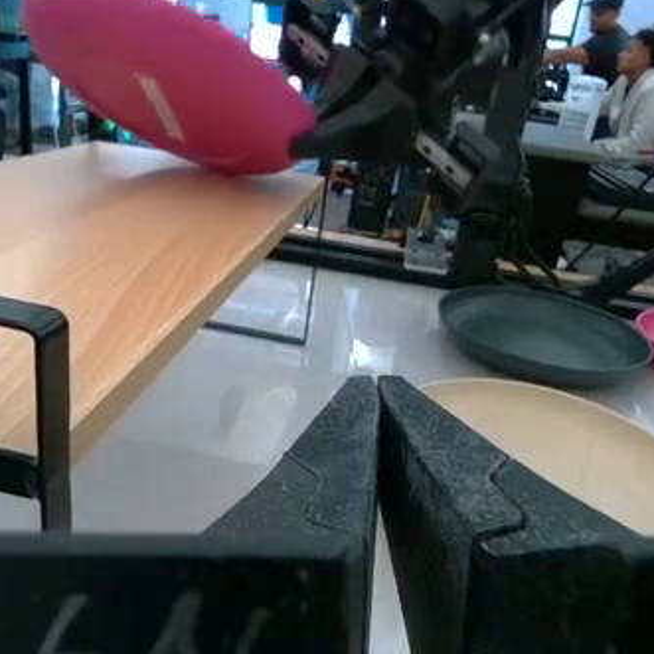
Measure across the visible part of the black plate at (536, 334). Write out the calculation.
Actual size ≈ 18.7 cm
Edges: (441, 317), (650, 359)
Apparent size = √((650 − 441)² + (359 − 317)²) = 213 px
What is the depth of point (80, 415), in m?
0.160
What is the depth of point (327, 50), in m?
0.445
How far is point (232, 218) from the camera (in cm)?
34.9
